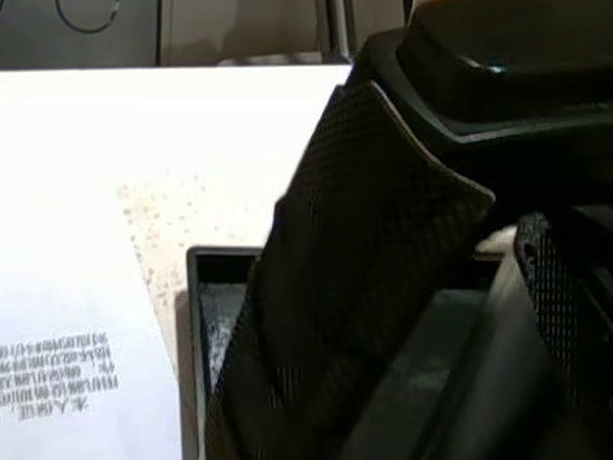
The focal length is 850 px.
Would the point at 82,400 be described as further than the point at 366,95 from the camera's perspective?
Yes

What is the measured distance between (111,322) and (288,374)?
0.182 metres

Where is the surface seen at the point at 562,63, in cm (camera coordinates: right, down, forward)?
(3.1, -2.0, 11.3)

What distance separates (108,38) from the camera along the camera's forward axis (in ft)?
4.399

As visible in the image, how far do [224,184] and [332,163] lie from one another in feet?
0.851

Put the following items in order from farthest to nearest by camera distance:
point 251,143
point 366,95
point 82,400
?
point 251,143
point 82,400
point 366,95

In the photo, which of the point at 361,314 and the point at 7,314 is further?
the point at 7,314

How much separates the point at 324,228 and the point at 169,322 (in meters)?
0.196

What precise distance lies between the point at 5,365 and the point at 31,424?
28 millimetres

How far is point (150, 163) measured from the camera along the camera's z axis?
0.393 meters

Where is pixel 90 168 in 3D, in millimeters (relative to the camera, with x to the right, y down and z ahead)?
(-100, -28, 383)

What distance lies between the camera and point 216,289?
12.91 inches

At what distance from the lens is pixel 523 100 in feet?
0.368

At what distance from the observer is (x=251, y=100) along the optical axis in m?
0.446

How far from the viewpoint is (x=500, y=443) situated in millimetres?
190

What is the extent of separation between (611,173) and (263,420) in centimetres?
7.3

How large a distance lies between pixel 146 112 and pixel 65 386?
18.0cm

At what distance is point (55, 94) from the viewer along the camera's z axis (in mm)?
429

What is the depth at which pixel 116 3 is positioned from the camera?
1311mm

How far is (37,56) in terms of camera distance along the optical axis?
1.321 m

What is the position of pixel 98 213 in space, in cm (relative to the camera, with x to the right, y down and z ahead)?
(-9.1, -0.7, 36.1)

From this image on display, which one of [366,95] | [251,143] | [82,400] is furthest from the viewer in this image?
[251,143]
